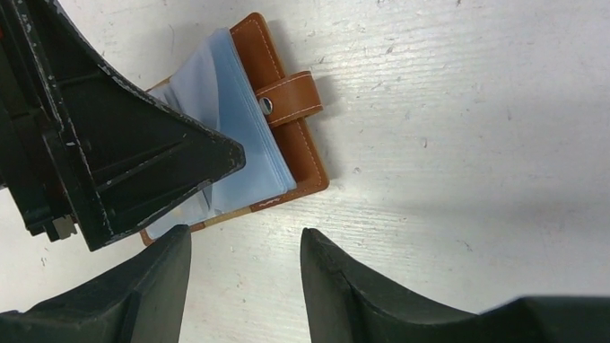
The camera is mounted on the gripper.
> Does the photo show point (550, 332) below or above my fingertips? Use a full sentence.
In the photo, point (550, 332) is below the fingertips.
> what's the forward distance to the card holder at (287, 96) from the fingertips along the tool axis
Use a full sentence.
The axial distance from the jaws to the card holder at (287, 96) is 0.083 m.
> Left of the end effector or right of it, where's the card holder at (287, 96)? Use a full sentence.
Aligning the TCP with the card holder at (287, 96) requires a shift to the right.
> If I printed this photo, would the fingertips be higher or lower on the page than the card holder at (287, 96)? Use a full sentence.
The fingertips are lower in the photo.
